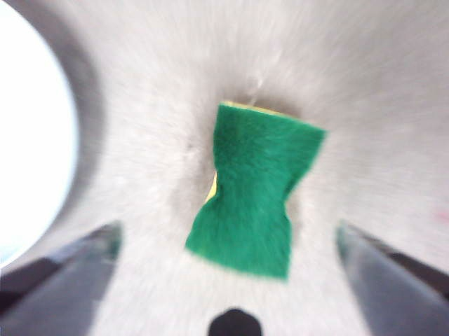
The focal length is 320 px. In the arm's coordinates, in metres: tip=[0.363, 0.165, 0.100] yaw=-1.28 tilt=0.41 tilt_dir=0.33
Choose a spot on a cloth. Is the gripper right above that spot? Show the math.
Cloth: at (256, 187)
Where the gripper would land: (230, 212)
Gap right in the picture ~ 0.015 m
Gap up in the picture ~ 0.015 m
Picture right, in the arm's axes = (cos(yaw), sin(yaw)) = (cos(-1.28), sin(-1.28)) = (0.287, -0.958)
Picture up, in the arm's axes = (-sin(yaw), cos(yaw)) = (0.958, 0.287)
Move = gap right * picture right + gap up * picture up = 0.015 * (0.287, -0.958) + 0.015 * (0.958, 0.287) = (0.019, -0.010) m
Goal = tip + move = (0.363, 0.165) + (0.019, -0.010) = (0.382, 0.155) m
Length of the move = sqrt(0.019**2 + (-0.010)**2) = 0.021 m
Lined up (within 0.02 m)? 0.021 >= 0.02, so no
